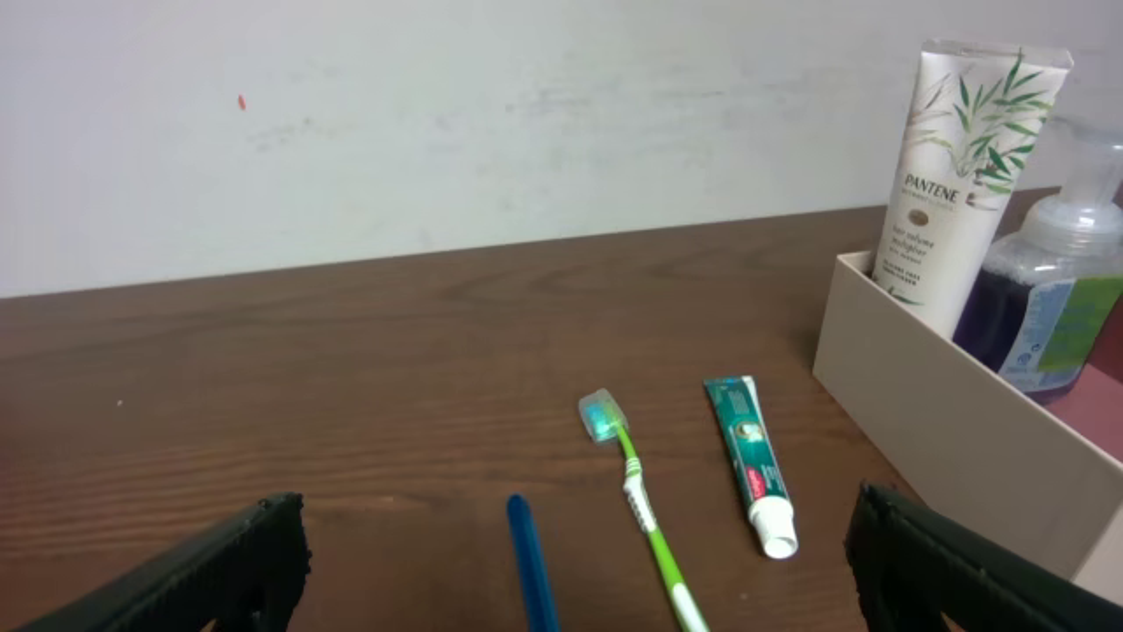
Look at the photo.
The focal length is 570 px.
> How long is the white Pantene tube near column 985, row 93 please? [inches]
5.0 in
